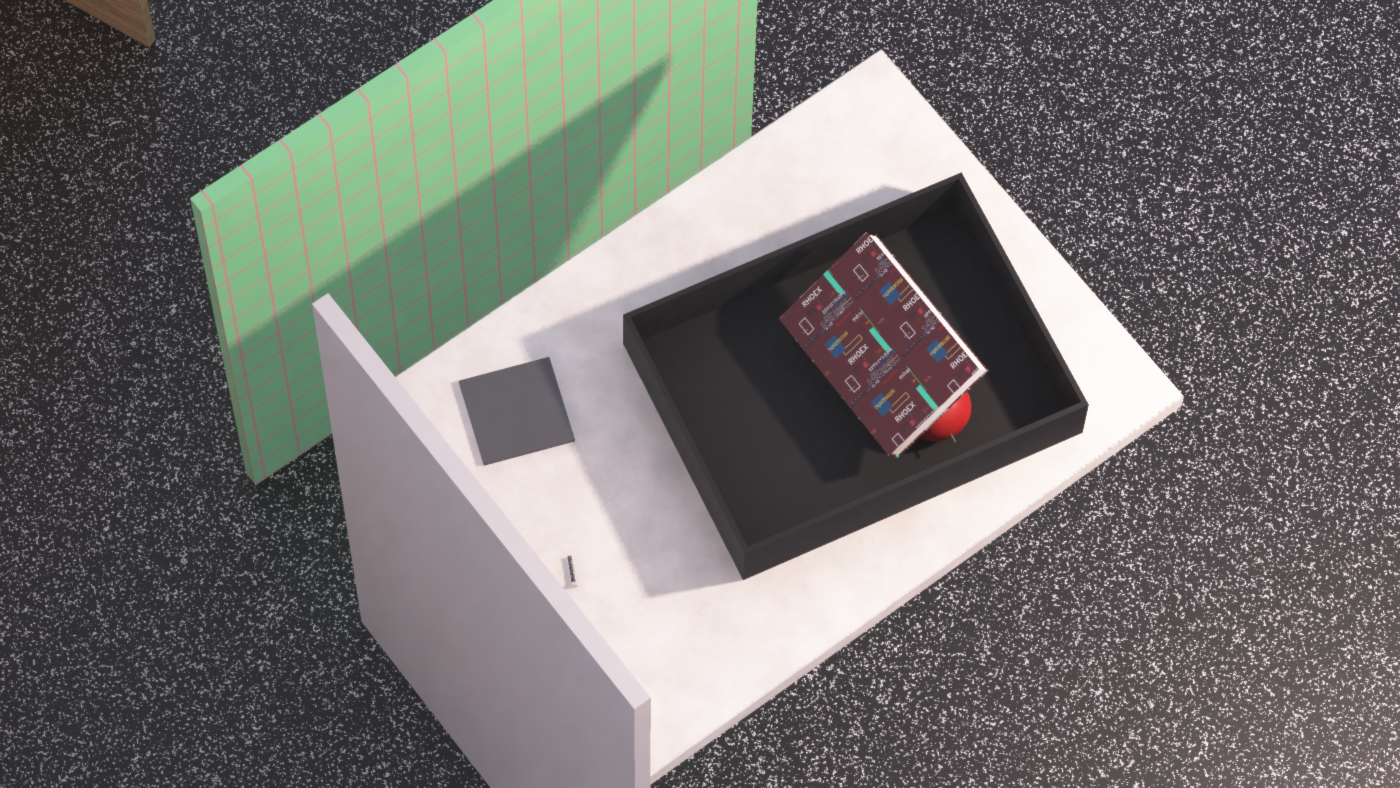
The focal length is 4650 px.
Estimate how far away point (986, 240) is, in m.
4.972
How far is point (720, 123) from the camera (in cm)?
563.9
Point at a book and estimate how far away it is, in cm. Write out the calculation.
Position in the image: (883, 345)
Edge pixels: (824, 273), (940, 415)
Span in the image = sqrt((940 - 824)**2 + (415 - 273)**2) = 183 px
True span ~ 20.3 cm
Distance = focal length * true span / span in the image = 4650 * 20.3 / 183 = 515.8 cm
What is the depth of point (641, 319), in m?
4.925
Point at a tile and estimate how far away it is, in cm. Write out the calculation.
Position in the image: (516, 411)
Edge pixels: (471, 423), (561, 399)
Span in the image = sqrt((561 - 471)**2 + (423 - 399)**2) = 93 px
True span ~ 9.9 cm
Distance = focal length * true span / span in the image = 4650 * 9.9 / 93 = 495.0 cm
